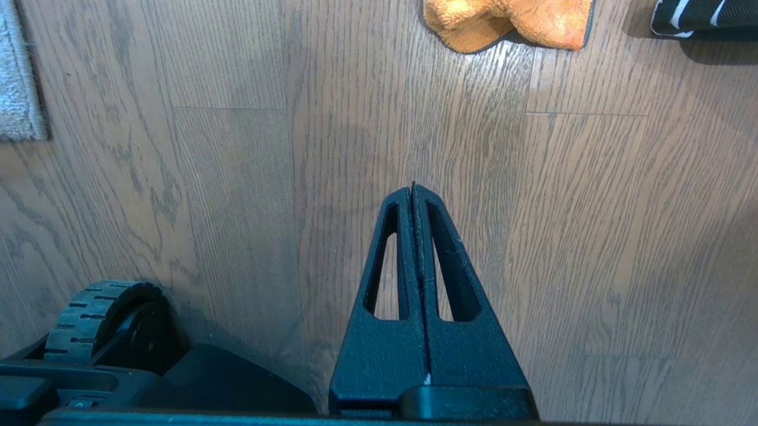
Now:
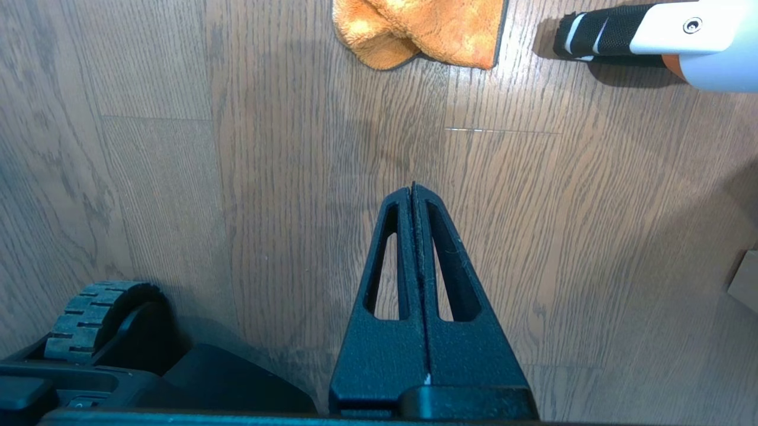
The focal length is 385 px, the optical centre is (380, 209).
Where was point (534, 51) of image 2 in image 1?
[624, 30]
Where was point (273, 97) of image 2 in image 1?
[351, 84]
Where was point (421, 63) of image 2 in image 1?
[506, 45]
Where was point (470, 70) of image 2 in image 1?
[556, 51]
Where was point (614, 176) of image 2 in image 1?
[700, 158]
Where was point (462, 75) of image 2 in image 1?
[547, 57]
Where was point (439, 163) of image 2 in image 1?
[519, 148]
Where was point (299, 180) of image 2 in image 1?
[374, 169]
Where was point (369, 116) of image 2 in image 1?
[450, 101]
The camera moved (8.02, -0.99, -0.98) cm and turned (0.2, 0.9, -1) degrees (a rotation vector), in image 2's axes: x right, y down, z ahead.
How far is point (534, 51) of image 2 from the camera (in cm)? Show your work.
Same point in image 1: (624, 30)
Lens distortion: small
With the camera's turn undone = (624, 30) rotated by (-0.2, -0.9, 1) degrees = (618, 38)
Shift in x = 618 − 534 = 84 px
Pixels from centre = 618 − 380 = 238 px
Depth = (focal length × move right − pixels from centre × move ahead) / shift = (385 × 8.02 − 238 × (-0.98)) / 84 = (3087.7 − (-233.24)) / 84 = 3320.94 / 84 = 39.5 cm
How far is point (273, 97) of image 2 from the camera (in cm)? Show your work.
Same point in image 1: (351, 84)
Lens distortion: small
With the camera's turn undone = (351, 84) rotated by (-0.2, -0.9, 1) degrees = (347, 85)
Shift in x = 347 − 273 = 74 px
Pixels from centre = 347 − 380 = -33 px
Depth = (focal length × move right − pixels from centre × move ahead) / shift = (385 × 8.02 − (-33) × (-0.98)) / 74 = (3087.7 − 32.34) / 74 = 3055.36 / 74 = 41.3 cm
